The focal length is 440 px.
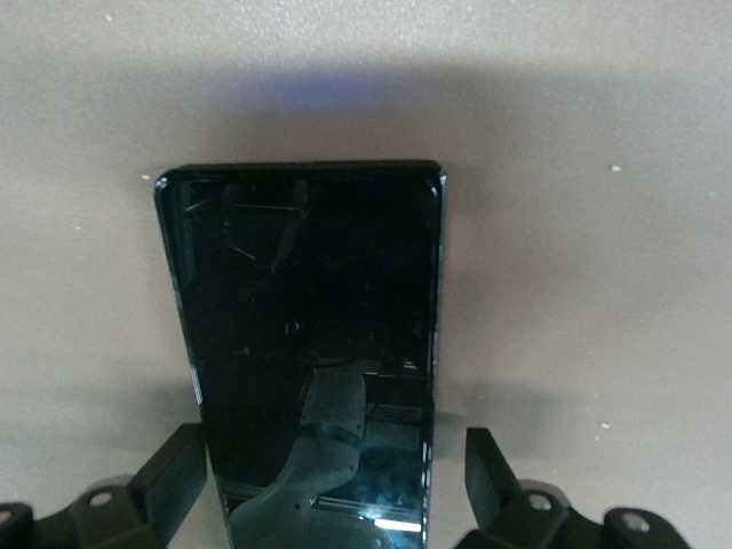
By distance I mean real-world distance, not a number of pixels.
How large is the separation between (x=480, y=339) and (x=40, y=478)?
0.17m

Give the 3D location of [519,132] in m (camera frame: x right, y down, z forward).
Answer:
(0.037, -0.036, 0.109)

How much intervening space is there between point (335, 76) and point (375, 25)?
0.046ft

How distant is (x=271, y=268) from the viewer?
113mm

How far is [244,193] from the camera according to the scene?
0.11 m

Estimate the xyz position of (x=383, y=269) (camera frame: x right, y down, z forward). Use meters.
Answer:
(0.004, -0.002, 0.112)

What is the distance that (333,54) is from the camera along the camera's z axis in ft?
0.34

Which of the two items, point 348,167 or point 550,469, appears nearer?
point 348,167

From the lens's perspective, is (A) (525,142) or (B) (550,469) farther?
(B) (550,469)

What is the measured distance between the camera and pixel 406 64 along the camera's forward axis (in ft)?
0.34

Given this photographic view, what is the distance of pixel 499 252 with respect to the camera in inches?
4.82

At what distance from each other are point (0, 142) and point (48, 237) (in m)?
0.03

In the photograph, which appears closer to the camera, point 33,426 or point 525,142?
point 525,142

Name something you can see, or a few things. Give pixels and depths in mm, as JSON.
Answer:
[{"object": "black phone", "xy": [309, 342], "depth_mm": 122}]

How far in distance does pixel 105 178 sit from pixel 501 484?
131mm

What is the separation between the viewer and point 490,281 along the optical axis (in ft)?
0.41

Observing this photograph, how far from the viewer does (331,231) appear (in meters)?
0.11

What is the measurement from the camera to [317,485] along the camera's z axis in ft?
0.47
